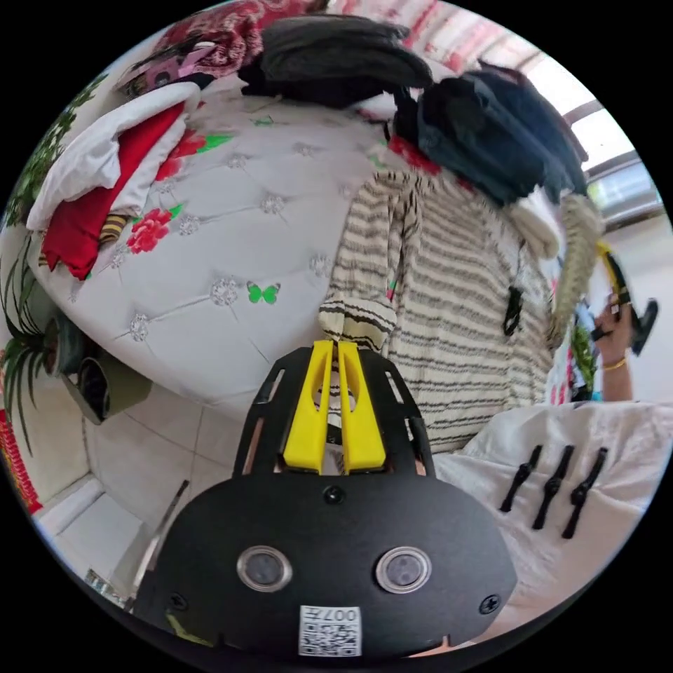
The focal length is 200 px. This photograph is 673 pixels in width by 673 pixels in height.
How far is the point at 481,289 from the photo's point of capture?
302mm

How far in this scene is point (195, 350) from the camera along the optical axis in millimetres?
194

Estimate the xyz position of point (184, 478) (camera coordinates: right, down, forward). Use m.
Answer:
(-0.998, 0.884, 0.844)

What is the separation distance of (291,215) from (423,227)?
0.738 ft

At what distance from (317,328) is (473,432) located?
0.329 metres

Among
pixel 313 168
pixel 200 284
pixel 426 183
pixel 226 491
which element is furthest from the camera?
pixel 426 183

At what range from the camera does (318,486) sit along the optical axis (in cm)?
4.8

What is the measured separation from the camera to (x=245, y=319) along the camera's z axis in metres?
0.212

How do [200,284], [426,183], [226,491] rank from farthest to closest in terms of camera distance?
[426,183] > [200,284] > [226,491]

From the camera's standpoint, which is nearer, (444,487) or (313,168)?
(444,487)

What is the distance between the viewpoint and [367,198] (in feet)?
0.890

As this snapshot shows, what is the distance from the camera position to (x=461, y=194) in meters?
0.346

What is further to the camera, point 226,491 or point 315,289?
point 315,289

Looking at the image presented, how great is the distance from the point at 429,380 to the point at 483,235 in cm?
36.1

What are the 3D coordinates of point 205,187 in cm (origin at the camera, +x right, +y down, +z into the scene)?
(-20.6, -23.8, 20.6)

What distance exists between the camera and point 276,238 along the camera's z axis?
23.1cm

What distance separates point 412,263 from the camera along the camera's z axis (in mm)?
272

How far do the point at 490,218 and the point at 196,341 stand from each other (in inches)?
26.92

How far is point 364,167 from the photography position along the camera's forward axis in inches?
10.94

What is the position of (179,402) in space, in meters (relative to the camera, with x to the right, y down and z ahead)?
(-0.928, 0.354, 0.902)

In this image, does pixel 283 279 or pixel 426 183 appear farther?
pixel 426 183

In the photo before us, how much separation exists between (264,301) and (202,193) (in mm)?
215

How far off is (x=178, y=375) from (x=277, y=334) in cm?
13.7
